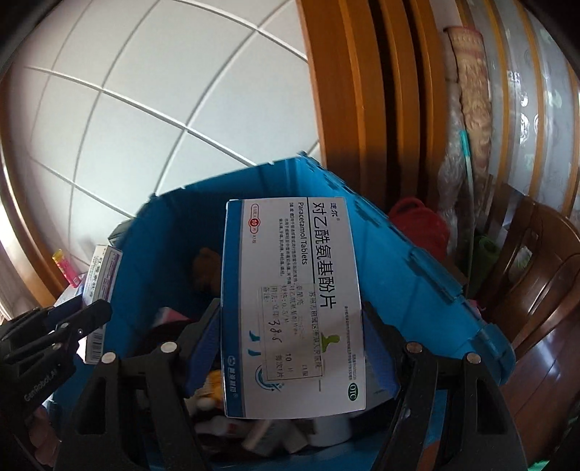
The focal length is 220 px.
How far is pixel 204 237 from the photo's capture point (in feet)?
1.85

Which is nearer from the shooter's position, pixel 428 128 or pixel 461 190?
pixel 428 128

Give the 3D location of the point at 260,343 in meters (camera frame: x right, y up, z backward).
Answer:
(-0.014, -0.047, -0.098)

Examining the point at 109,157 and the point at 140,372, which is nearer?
the point at 140,372

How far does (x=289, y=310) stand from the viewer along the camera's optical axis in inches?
4.19

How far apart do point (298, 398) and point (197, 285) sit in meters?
0.50

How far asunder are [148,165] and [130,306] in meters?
0.60

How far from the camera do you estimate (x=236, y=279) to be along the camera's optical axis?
0.366 ft

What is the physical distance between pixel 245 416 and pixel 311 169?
16.76 inches

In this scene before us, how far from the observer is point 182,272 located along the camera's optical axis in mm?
506

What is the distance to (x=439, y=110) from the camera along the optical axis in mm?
543

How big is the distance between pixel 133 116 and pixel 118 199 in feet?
1.10

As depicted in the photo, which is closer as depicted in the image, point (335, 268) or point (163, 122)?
point (335, 268)

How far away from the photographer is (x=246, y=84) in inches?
22.40

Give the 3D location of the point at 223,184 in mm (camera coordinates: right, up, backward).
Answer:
(-161, 148, -513)

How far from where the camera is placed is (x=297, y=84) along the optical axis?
1.946 ft

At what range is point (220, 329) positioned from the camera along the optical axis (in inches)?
3.94

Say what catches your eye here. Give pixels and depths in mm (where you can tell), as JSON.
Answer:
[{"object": "blue bin", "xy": [416, 275], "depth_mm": 173}, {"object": "red bag", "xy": [416, 225], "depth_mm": 618}, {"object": "ointment box", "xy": [99, 275]}, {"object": "wooden chair", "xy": [536, 275]}]
